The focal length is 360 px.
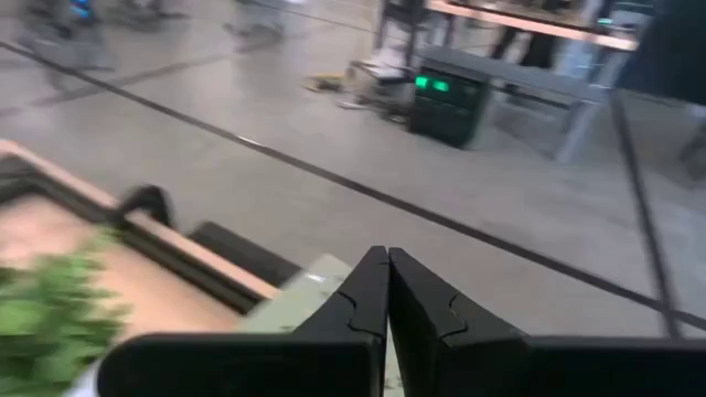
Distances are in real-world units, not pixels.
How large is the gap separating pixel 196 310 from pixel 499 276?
58.45 inches

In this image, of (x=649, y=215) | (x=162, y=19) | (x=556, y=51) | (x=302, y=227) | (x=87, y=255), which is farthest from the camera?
(x=162, y=19)

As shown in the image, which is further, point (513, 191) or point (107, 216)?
point (513, 191)

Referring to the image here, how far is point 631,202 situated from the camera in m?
2.194

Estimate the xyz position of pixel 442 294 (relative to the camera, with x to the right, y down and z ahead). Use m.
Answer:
(0.018, 0.019, 0.073)

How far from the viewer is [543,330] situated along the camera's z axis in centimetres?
137.2

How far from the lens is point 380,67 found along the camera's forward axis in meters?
3.120

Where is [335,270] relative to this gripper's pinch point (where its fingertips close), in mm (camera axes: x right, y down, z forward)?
(-21, 27, 120)

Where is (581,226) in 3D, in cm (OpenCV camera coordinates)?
(124.6, 14.4, 193.8)

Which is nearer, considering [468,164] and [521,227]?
[521,227]

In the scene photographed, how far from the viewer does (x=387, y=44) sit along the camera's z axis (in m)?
3.451

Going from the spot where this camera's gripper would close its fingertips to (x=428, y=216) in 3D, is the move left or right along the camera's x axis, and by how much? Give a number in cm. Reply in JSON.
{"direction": "right", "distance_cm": 38.4}

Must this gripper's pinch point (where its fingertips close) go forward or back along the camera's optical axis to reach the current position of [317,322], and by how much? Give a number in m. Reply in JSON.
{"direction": "back", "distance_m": 0.047}

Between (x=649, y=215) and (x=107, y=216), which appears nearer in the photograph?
(x=107, y=216)

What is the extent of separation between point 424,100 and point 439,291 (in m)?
2.608

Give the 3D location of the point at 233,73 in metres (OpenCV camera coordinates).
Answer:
(-1.064, -1.128, 3.180)

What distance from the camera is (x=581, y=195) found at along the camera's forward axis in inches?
86.09

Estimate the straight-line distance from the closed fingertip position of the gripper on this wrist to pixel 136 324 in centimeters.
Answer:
31.6

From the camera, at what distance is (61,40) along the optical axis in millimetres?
2663

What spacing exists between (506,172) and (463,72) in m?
0.715

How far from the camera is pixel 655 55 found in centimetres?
334.2

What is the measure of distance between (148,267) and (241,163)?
1.781 metres

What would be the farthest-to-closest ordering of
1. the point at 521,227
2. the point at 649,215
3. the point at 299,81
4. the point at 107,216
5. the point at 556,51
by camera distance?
the point at 299,81 → the point at 556,51 → the point at 649,215 → the point at 521,227 → the point at 107,216

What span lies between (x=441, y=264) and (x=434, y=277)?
1585 millimetres

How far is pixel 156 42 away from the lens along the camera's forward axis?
3626 millimetres

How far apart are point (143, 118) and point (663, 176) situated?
3601mm

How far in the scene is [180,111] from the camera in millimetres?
2501
